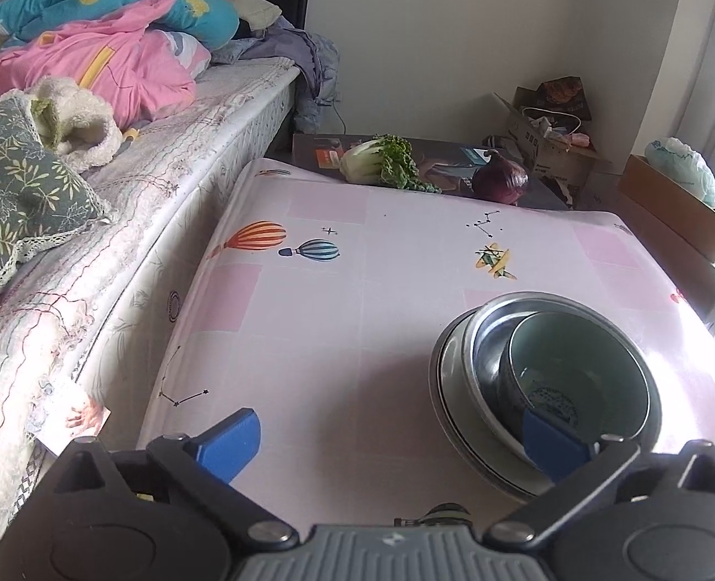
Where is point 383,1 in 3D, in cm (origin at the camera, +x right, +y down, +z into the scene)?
(8.2, -124.7, 144.9)

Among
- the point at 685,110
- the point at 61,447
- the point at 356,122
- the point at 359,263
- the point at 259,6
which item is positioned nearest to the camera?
the point at 61,447

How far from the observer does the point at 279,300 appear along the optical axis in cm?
35.8

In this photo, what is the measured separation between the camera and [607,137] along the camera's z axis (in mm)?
1351

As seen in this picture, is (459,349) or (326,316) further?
(326,316)

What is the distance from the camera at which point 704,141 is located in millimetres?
1035

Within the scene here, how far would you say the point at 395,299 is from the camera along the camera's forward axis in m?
0.37

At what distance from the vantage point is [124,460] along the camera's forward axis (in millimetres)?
78

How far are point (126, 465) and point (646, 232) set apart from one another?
3.894ft

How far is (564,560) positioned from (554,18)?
202.3cm

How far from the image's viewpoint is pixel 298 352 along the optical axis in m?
0.31

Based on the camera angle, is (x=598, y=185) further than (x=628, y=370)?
Yes

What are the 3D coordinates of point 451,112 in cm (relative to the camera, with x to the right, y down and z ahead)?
(41.8, -83.0, 174.8)

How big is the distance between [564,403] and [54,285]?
39.5 cm

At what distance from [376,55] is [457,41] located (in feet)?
1.18

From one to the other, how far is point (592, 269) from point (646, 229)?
657 millimetres

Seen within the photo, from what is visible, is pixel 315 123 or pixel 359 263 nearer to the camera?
pixel 359 263

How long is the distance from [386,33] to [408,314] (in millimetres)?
1647

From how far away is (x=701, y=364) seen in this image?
0.34 m

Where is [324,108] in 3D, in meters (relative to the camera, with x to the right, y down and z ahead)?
(-0.159, -0.814, 1.710)

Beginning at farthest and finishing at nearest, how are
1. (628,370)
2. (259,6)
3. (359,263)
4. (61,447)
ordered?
(259,6), (359,263), (628,370), (61,447)

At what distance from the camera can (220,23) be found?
3.206 ft

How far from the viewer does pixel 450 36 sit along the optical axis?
152.2 cm
